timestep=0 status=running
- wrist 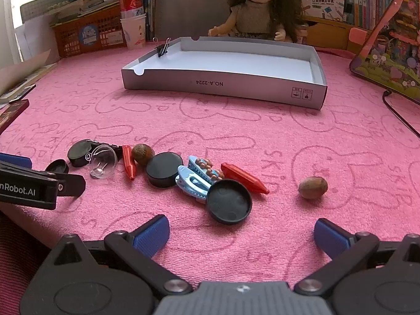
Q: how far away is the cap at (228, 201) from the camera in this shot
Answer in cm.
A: I'd estimate 16.6 centimeters.
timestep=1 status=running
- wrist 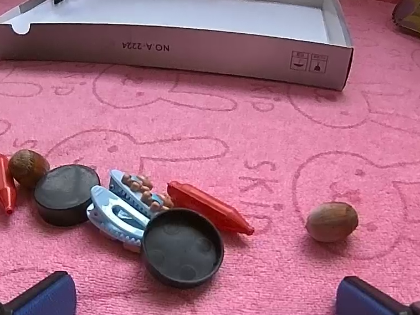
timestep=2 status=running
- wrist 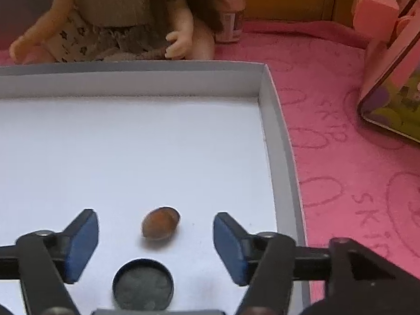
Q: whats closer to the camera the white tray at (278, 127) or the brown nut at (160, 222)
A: The nearer one is the brown nut.
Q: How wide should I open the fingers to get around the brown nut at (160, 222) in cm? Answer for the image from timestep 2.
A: Maybe 2.3 centimeters.
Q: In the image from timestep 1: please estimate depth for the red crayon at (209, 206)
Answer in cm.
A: The depth is 18.2 centimeters.
